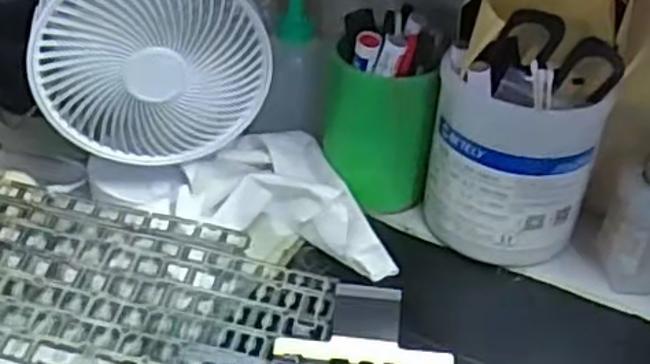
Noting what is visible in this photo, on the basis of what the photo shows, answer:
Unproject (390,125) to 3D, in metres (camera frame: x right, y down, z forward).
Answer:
(0.047, -0.041, 0.593)

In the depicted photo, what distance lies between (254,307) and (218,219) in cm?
7.8

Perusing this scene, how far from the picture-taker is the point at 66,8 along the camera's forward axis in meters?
0.485

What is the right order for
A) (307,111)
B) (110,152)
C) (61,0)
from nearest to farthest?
(61,0), (110,152), (307,111)

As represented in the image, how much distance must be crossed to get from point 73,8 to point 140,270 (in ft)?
0.546

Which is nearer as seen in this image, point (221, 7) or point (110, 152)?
point (221, 7)

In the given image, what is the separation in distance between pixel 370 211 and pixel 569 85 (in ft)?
0.594

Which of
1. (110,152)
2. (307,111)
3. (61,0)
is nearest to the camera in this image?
(61,0)

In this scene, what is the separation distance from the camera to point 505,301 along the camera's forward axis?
587 millimetres

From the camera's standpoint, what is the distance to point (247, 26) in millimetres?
514

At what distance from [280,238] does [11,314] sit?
0.186 meters

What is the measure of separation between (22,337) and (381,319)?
0.262 metres

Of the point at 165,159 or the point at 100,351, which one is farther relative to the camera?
the point at 165,159

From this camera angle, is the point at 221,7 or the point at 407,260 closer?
the point at 221,7

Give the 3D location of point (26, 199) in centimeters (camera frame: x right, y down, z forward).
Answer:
(-20.1, 1.2, 56.0)

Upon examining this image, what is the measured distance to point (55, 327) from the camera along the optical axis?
0.503m

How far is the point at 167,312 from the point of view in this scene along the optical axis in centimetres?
51.1

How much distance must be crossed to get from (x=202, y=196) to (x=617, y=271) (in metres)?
0.292

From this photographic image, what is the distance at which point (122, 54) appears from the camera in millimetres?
507

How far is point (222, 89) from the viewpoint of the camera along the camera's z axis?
537mm

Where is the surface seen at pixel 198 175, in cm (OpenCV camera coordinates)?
(-8.8, -0.4, 57.4)

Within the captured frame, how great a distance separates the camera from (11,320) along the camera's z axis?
50.4cm

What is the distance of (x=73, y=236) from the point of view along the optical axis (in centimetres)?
54.2
